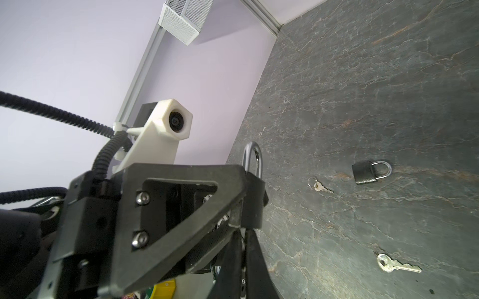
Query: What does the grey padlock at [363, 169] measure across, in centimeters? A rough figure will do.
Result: 3
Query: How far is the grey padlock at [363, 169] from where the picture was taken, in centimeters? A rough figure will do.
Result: 27
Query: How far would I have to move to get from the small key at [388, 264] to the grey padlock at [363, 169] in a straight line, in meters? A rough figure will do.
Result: 0.12
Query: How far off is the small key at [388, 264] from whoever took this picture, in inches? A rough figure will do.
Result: 9
